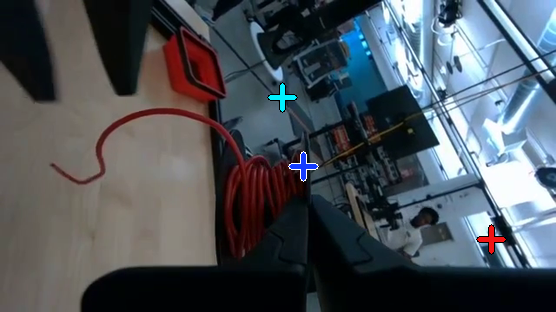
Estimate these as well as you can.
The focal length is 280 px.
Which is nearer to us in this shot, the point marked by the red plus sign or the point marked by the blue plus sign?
the point marked by the blue plus sign
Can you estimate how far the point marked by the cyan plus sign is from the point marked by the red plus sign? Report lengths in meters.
about 3.44 m
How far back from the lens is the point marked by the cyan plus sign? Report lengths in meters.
about 3.97 m
